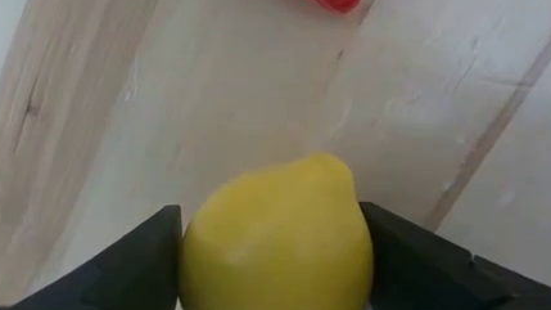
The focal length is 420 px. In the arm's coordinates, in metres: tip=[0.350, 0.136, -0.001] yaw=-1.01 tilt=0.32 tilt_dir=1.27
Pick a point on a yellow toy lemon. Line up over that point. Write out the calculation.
Yellow toy lemon: at (280, 261)
Where the gripper would land: (269, 217)
Error right in the picture ≈ 0.006 m
Error up in the picture ≈ 0.000 m
Picture right, in the arm's axes = (cos(yaw), sin(yaw)) = (cos(-1.01), sin(-1.01)) = (0.532, -0.847)
Picture up, in the arm's axes = (-sin(yaw), cos(yaw)) = (0.847, 0.532)
Move = error right × picture right + error up × picture up = 0.006 × (0.532, -0.847) + 0.000 × (0.847, 0.532) = (0.003, -0.005) m
Goal = tip + move = (0.350, 0.136) + (0.003, -0.005) = (0.353, 0.131) m
Length of the move = √(0.003² + (-0.005)²) = 0.006 m
Already lined up (within 0.02 m)? 0.006 < 0.02, so yes
